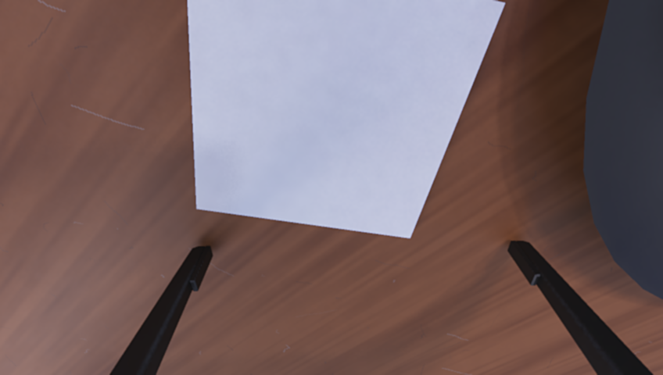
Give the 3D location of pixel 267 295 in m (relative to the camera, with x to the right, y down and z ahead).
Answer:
(-0.026, 0.044, 0.130)

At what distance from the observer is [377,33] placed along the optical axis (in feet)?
0.26

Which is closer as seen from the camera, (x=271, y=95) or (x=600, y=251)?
(x=271, y=95)

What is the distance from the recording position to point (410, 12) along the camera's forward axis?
7.6 centimetres

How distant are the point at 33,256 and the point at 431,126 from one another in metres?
0.15

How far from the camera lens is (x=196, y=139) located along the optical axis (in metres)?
0.09

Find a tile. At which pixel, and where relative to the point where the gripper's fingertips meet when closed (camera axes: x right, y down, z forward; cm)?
(329, 105), offset (-1.1, -4.4, -2.9)

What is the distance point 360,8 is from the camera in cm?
7.5

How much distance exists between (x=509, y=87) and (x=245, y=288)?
0.11m

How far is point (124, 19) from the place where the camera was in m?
0.08

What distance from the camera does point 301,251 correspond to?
11.8 cm

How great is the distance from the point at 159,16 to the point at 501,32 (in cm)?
8.4

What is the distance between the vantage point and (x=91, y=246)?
116mm

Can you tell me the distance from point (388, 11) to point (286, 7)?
24mm

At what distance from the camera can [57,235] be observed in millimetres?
113

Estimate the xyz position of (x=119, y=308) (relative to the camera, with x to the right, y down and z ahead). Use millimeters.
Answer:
(-88, 50, 134)
